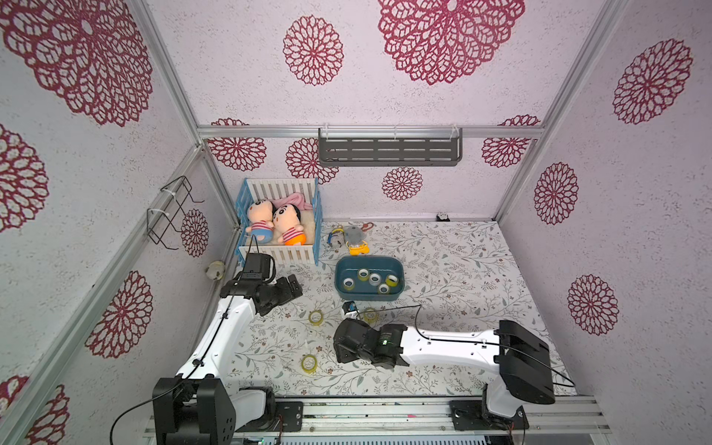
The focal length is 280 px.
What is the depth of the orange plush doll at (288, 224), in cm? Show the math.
Opposite edges: (282, 204), (293, 245)
Actual size ≈ 15.7 cm
Size in pixels = √((293 - 282)² + (245 - 204)²) = 42 px
Distance from the camera = focal length · actual size / size in pixels = 280 · 15.7 / 42 = 104.7 cm
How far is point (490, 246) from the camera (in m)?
1.158
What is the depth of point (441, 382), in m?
0.815
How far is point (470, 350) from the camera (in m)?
0.475
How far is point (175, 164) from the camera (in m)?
0.870
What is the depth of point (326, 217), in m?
1.287
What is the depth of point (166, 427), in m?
0.406
